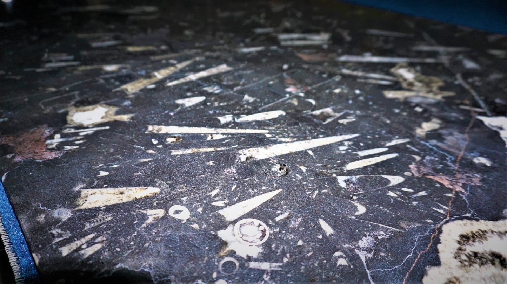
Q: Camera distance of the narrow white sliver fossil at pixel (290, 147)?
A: approximately 38.8 cm
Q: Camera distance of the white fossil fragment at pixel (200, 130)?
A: approximately 40.4 cm
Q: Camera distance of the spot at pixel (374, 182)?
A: approximately 35.6 cm
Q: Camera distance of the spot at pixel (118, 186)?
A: approximately 33.9 cm
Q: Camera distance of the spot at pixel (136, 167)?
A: approximately 35.7 cm
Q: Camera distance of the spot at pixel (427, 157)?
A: approximately 38.7 cm
